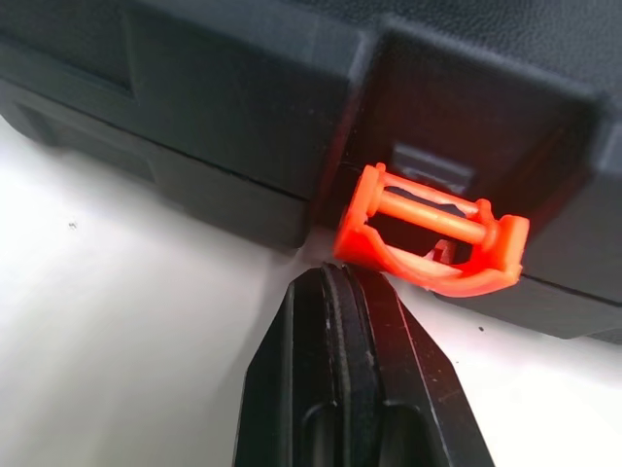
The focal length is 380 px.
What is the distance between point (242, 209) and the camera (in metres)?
0.089

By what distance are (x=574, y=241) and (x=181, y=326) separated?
0.279 ft

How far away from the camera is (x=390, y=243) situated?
0.077 meters

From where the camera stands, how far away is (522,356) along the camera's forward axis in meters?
0.103

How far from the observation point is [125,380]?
0.087 meters

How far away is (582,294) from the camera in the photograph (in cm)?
7.8

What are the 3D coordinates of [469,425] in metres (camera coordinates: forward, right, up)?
(0.054, 0.022, -0.027)

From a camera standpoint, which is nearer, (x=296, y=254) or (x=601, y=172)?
(x=601, y=172)

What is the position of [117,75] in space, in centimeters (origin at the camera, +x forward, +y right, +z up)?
(6.5, -3.4, 2.8)

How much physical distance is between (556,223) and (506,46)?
1.19 inches

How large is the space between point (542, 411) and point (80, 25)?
13.0 cm

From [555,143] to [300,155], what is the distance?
0.042m

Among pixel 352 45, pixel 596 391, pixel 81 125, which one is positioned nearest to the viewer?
pixel 352 45

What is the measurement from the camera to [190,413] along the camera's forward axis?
0.085 meters

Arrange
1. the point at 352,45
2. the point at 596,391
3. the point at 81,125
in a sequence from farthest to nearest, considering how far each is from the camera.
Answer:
the point at 596,391, the point at 81,125, the point at 352,45

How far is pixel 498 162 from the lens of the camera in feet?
0.225

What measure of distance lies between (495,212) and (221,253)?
0.067 m

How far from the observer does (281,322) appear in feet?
0.225

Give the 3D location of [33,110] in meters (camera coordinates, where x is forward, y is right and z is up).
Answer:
(0.086, -0.064, 0.029)

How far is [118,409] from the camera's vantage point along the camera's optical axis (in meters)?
0.084

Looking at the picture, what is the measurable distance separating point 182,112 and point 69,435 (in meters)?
0.072

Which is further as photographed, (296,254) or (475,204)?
(296,254)
